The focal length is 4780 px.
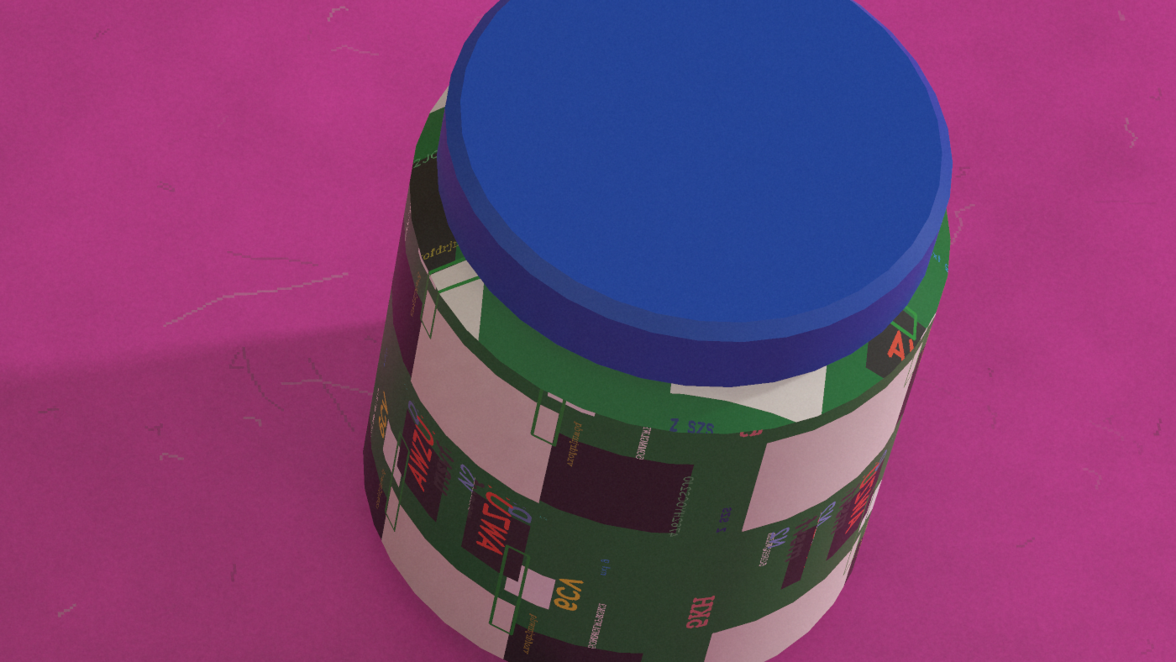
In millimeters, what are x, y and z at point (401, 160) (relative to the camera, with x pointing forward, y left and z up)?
(815, 32, 29)

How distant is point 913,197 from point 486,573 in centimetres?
9.2

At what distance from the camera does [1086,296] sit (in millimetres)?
817

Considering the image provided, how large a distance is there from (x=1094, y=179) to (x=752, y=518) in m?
0.145

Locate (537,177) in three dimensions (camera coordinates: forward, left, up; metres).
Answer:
(0.693, 0.007, 0.022)

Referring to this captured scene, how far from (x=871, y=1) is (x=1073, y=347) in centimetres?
8.0

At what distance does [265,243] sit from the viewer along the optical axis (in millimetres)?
800

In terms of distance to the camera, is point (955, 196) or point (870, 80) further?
point (955, 196)

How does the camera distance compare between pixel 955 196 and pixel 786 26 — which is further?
pixel 955 196

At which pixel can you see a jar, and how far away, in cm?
[655,323], 68.1 cm

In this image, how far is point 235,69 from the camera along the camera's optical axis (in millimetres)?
822

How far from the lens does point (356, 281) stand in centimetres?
79.8

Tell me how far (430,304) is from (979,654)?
0.394 feet

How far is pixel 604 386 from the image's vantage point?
2.274 feet

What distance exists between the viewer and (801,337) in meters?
0.686

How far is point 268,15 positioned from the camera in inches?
32.68

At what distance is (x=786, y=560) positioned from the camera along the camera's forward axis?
0.732 metres
